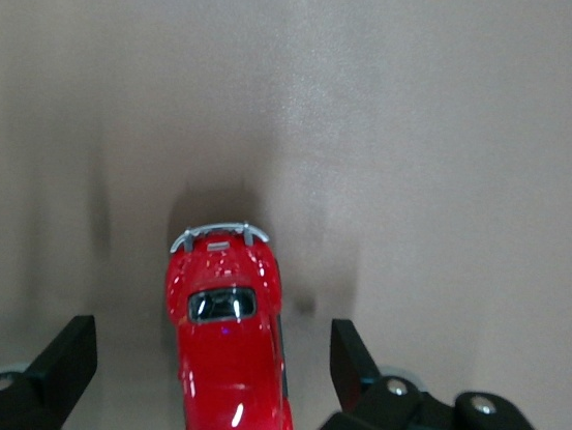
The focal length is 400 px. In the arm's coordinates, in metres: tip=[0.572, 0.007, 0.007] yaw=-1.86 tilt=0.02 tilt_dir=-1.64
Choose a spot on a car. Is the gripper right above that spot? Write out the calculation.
Car: pixel (224, 341)
Where the gripper would land: (217, 328)
Gap right in the image ≈ 0.005 m
Gap up in the image ≈ 0.009 m, ignoring height (the point only appears below the landing spot because of the viewpoint)
Image right, in the arm's axes = (cos(yaw), sin(yaw)) = (cos(-1.86), sin(-1.86)) = (-0.285, -0.958)
Image up, in the arm's axes = (-sin(yaw), cos(yaw)) = (0.958, -0.285)
Move = gap right · image right + gap up · image up = 0.005 · (-0.285, -0.958) + 0.009 · (0.958, -0.285) = (0.007, -0.007) m
Target = tip + move = (0.572, 0.007) + (0.007, -0.007) = (0.579, 0.000) m
Distance to move = √(0.007² + (-0.007)²) = 0.010 m
Lined up (within 0.02 m)? 0.010 < 0.02, so yes
